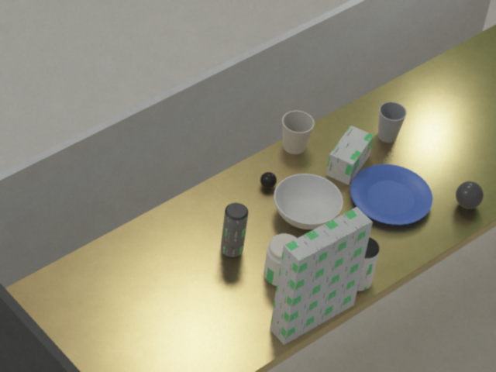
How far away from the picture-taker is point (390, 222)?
356.0 centimetres

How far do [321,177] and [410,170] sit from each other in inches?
9.64

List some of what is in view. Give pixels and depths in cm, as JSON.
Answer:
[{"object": "ball", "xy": [268, 180], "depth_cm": 359.5}, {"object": "cup", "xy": [296, 131], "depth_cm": 373.2}]

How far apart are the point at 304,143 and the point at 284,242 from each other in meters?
0.394

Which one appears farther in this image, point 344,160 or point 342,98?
point 342,98

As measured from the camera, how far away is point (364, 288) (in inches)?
134.66

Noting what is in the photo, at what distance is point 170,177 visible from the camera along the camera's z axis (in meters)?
3.892

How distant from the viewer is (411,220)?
11.721 ft

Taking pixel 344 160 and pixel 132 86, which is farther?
pixel 132 86

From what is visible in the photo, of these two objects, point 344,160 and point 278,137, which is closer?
point 344,160

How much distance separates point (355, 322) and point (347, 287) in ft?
3.091

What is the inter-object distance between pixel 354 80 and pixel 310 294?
1133 mm

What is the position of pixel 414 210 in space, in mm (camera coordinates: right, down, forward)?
(396, 58, 3607)

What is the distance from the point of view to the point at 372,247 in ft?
11.017

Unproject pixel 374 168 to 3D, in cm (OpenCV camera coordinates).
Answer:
(30.8, -4.2, 368.2)

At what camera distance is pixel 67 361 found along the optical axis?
2.855m

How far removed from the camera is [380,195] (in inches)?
143.16

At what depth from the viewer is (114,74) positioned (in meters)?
4.860
